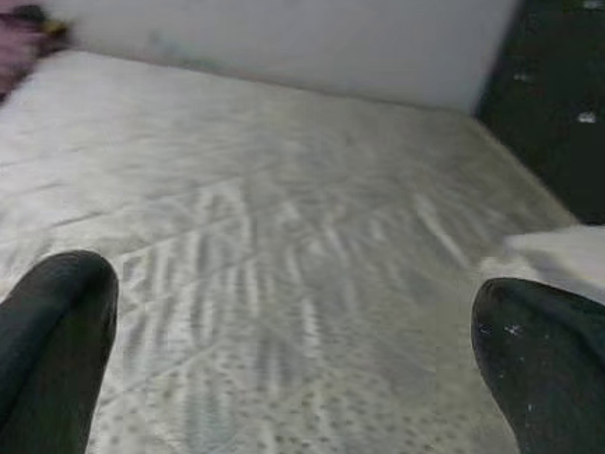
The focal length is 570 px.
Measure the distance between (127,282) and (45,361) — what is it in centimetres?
62.4

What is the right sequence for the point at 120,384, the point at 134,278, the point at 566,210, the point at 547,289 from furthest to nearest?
the point at 566,210
the point at 134,278
the point at 120,384
the point at 547,289

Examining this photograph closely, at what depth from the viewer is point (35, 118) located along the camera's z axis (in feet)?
3.242

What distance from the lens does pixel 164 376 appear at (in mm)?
554

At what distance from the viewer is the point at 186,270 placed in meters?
0.712

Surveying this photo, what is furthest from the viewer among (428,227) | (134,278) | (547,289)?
(428,227)

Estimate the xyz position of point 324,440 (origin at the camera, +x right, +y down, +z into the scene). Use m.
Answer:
(0.021, 0.204, 0.535)

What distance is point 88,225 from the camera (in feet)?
2.446

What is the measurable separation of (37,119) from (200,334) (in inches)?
23.50

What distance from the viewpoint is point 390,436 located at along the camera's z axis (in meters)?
0.559

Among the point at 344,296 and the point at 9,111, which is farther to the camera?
the point at 9,111

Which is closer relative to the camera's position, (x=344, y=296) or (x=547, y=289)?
(x=547, y=289)

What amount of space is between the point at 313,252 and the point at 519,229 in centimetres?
43.1

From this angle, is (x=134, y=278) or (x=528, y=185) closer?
(x=134, y=278)

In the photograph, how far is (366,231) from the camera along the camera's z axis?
2.981 ft

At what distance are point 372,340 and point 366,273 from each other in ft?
0.464

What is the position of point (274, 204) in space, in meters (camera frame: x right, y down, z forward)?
(-0.046, -0.035, 0.911)

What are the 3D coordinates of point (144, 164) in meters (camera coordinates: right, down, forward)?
(-0.261, -0.103, 0.929)

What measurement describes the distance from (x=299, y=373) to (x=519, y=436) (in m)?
0.530

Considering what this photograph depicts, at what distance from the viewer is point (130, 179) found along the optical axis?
0.878 metres

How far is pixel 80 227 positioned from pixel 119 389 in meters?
0.287

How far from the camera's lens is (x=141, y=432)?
1.619ft

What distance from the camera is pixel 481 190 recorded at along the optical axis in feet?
3.785
